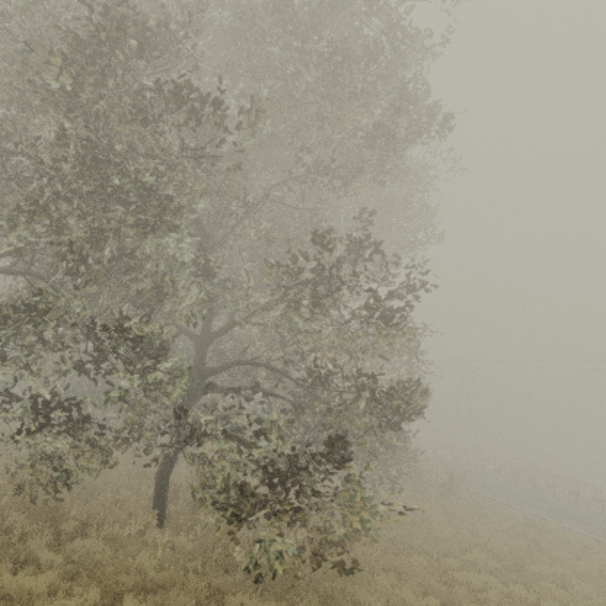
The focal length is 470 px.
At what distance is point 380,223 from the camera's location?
22.2 meters

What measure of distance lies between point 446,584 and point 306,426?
543cm

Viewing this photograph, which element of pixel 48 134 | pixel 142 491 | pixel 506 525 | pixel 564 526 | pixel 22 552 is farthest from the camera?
pixel 564 526

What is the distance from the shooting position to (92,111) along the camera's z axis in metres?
8.08

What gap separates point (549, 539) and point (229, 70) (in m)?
20.4

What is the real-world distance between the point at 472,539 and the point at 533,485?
22808mm

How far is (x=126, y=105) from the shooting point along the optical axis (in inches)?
343

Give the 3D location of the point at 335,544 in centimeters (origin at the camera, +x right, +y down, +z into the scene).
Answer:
(61, 468, 914)

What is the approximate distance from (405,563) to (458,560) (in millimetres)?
1856

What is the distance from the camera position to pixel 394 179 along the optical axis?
54.5ft

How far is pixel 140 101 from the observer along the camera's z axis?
332 inches

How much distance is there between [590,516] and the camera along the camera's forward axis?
26.2m

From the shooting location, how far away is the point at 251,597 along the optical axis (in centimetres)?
876

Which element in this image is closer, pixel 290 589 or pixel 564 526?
pixel 290 589

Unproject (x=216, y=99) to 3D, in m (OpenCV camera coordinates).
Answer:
(-1.48, -3.43, 7.77)

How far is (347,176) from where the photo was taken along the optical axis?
12140 mm

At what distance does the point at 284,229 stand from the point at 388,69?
6.13 m

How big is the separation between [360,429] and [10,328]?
24.0ft

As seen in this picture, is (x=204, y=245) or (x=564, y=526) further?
(x=564, y=526)

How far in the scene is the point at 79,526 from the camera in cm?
1036

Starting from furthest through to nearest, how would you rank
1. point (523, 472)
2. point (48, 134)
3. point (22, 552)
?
point (523, 472)
point (22, 552)
point (48, 134)

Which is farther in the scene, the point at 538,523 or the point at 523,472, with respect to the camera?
the point at 523,472
